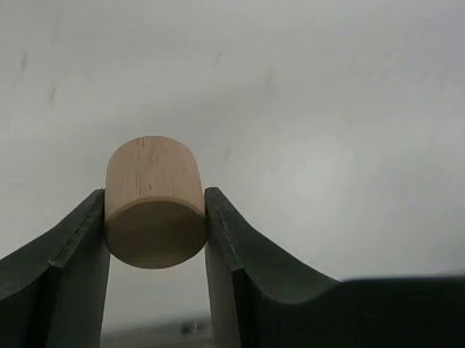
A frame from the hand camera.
- approx. length of the pale beige cylinder: 1.6in.
- gripper opening for the pale beige cylinder: 1.1in.
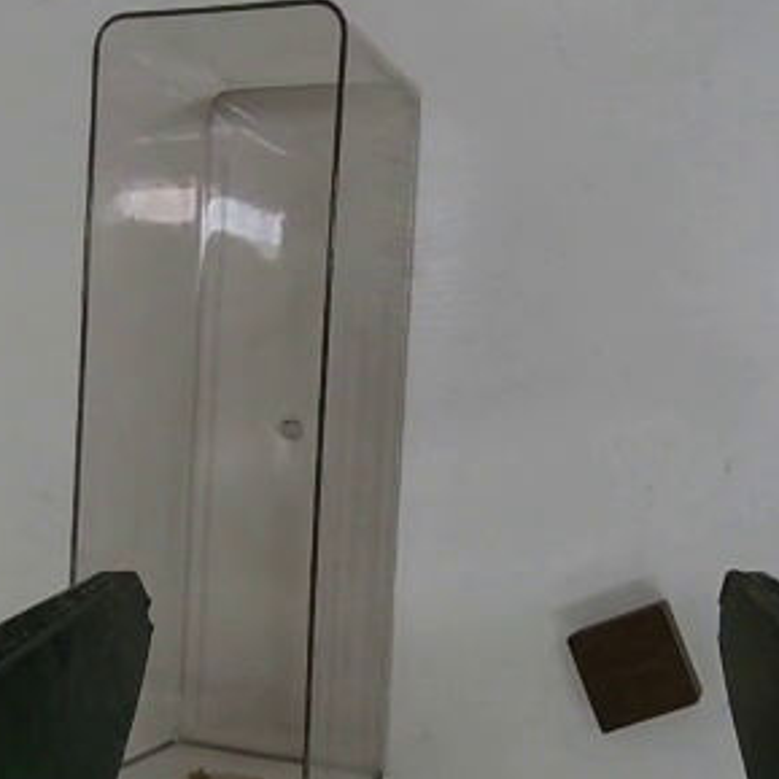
- gripper opening for the dark brown block: 1.2in.
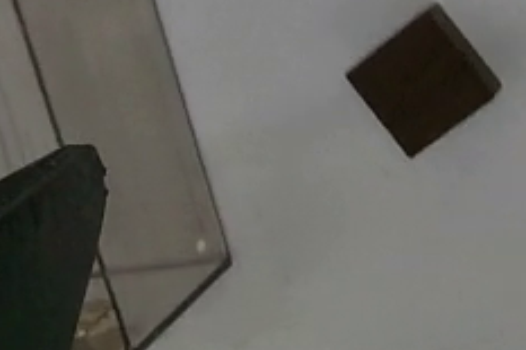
- gripper opening for the dark brown cube: 1.2in.
